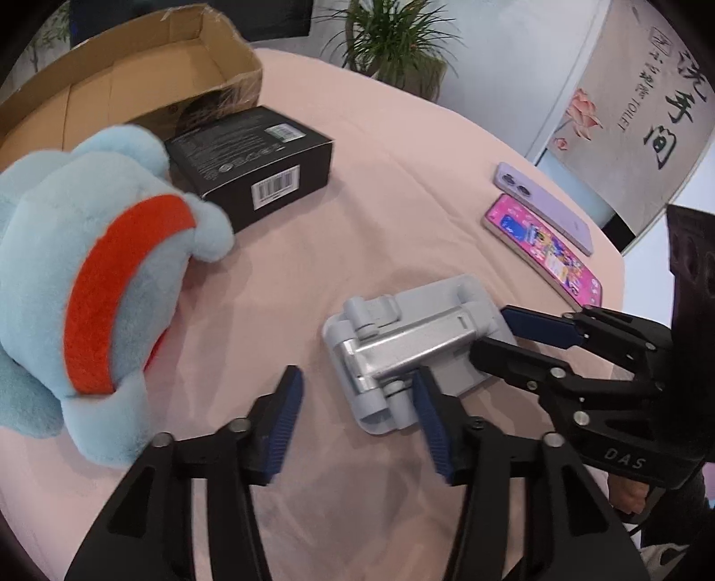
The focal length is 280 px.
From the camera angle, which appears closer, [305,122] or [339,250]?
[339,250]

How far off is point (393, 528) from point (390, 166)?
0.28 meters

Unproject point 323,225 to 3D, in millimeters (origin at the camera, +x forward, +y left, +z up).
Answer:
(185, 23, 48)

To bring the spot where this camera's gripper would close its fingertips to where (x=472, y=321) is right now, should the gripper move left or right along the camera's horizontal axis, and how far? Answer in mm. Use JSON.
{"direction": "right", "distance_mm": 60}

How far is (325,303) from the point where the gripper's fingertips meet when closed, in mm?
42

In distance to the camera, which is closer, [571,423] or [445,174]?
[571,423]

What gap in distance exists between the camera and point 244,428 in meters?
0.07

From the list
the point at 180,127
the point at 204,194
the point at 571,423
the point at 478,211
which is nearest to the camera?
the point at 571,423

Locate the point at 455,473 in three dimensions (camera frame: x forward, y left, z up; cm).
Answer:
(6.0, -2.7, -4.9)

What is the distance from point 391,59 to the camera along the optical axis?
2.885ft

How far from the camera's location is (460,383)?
0.13 meters

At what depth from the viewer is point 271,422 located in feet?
0.26

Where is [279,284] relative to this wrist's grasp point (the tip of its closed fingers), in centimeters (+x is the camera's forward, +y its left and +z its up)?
(2.6, 4.4, 4.1)

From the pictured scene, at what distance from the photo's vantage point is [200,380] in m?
0.12

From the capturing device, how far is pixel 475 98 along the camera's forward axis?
3.872 feet

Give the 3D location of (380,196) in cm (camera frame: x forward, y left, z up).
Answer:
(21.1, -2.0, 7.9)

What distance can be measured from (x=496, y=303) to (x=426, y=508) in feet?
0.46

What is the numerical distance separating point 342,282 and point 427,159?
18.7 centimetres

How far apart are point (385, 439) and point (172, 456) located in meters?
0.10

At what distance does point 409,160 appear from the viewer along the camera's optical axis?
25.2 cm

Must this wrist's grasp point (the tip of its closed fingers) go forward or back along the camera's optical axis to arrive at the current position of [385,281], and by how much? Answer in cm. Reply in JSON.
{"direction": "forward", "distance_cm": 3.8}

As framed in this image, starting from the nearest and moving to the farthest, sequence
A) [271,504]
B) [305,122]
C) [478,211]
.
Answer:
[271,504] → [478,211] → [305,122]

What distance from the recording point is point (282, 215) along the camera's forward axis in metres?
0.18

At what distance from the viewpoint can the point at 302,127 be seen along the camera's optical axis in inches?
6.87

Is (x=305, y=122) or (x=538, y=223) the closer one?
(x=538, y=223)

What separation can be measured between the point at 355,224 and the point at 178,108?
0.17 metres

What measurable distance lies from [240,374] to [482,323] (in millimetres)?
127
